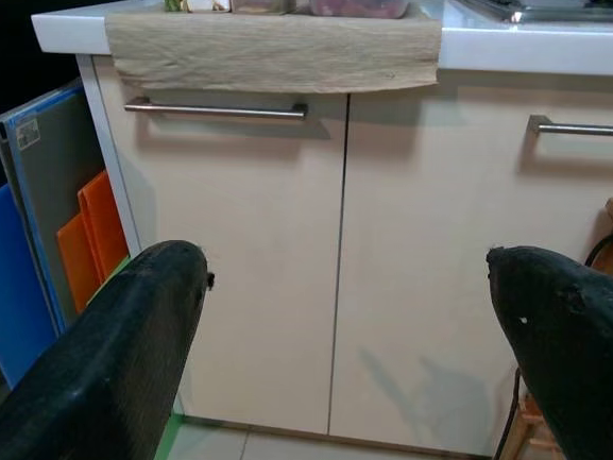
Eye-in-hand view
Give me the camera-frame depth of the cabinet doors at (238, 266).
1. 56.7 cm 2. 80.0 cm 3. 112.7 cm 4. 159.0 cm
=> 1. 56.7 cm
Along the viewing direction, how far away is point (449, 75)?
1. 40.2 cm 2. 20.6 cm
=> 1. 40.2 cm
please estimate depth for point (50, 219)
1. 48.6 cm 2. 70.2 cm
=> 1. 48.6 cm
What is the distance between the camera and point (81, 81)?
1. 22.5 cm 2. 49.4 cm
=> 2. 49.4 cm
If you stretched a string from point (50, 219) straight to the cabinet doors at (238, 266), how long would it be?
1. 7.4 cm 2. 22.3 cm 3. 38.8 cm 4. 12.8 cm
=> 2. 22.3 cm
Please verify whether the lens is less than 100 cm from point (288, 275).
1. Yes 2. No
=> 1. Yes
